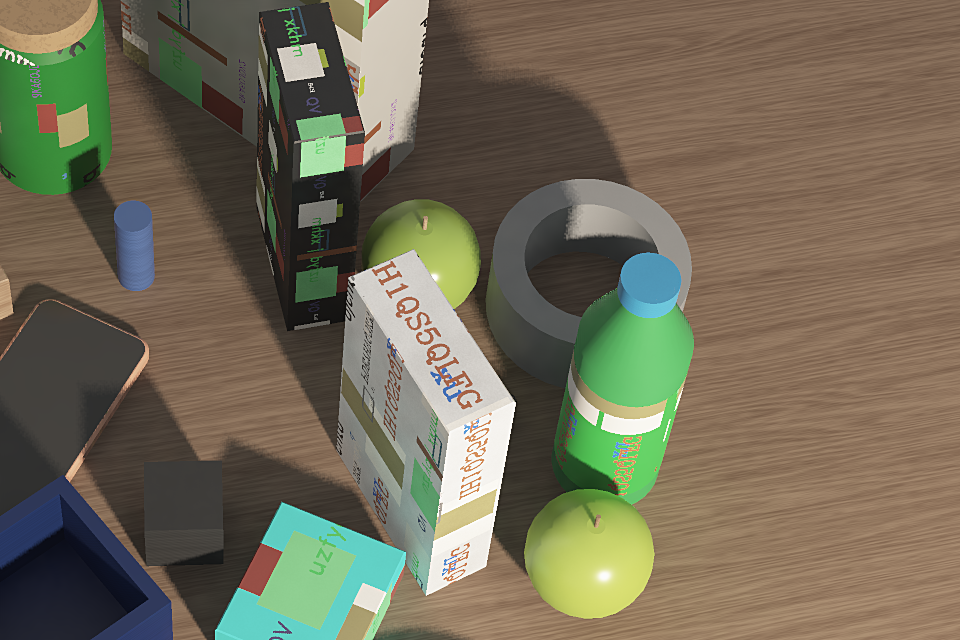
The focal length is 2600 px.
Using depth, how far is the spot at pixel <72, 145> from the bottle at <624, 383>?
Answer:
0.36m
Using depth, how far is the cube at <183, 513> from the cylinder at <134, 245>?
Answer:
0.17m
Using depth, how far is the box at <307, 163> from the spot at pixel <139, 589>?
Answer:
0.23m
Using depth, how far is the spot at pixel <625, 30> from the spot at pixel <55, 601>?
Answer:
0.51m
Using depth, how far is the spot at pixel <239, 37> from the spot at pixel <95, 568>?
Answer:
0.31m
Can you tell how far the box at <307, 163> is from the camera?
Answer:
1.33m
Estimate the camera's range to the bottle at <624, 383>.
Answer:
1.31m
